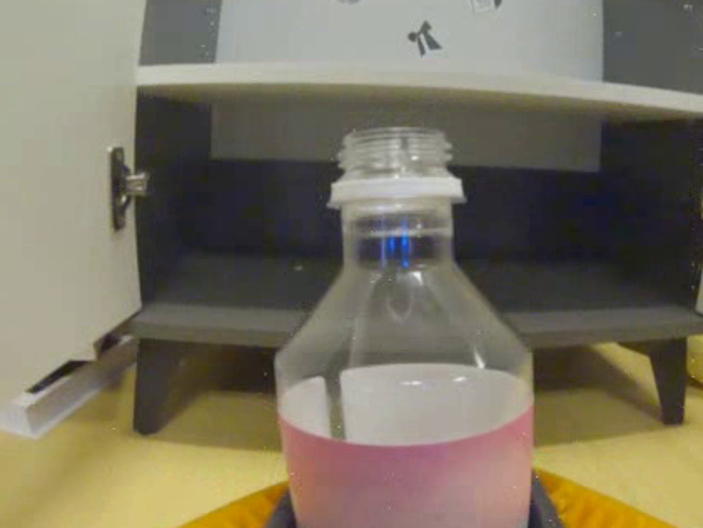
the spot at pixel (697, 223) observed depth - 40.1 centimetres.
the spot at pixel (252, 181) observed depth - 59.6 centimetres.
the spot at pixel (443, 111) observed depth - 56.9 centimetres.
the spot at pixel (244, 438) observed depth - 44.6 centimetres.
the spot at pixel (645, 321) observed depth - 38.8 centimetres.
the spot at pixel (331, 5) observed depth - 58.6 centimetres.
